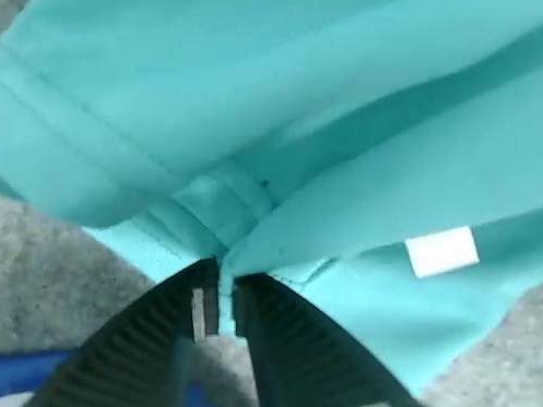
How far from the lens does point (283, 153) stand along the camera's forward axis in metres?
0.125

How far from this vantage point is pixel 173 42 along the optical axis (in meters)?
0.109

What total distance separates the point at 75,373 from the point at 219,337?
66mm

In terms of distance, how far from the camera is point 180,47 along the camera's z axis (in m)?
0.109

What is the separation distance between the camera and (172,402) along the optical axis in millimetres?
93

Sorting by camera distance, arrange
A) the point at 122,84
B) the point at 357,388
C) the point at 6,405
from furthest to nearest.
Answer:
the point at 6,405 > the point at 122,84 > the point at 357,388

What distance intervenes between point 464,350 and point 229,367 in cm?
6.9

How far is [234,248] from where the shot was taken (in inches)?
5.07

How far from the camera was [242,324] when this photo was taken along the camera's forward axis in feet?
0.389

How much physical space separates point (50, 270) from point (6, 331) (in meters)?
0.026

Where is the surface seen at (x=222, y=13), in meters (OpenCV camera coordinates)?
(-0.011, -0.042, 0.109)

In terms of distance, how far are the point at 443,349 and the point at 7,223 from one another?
0.412 ft

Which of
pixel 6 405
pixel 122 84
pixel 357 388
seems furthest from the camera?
pixel 6 405

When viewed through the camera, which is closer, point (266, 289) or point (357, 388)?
point (357, 388)

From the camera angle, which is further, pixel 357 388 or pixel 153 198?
pixel 153 198

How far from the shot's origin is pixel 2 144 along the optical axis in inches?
4.25

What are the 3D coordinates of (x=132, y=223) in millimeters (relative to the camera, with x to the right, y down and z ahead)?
(-35, 5, 124)

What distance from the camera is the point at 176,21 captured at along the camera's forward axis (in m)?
0.109

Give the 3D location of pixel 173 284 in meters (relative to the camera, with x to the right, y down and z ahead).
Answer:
(-0.023, 0.019, 0.115)

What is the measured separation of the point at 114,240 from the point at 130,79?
4.3 cm

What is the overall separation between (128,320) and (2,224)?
0.053 metres

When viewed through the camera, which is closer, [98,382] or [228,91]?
[98,382]

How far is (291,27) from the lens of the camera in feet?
0.358
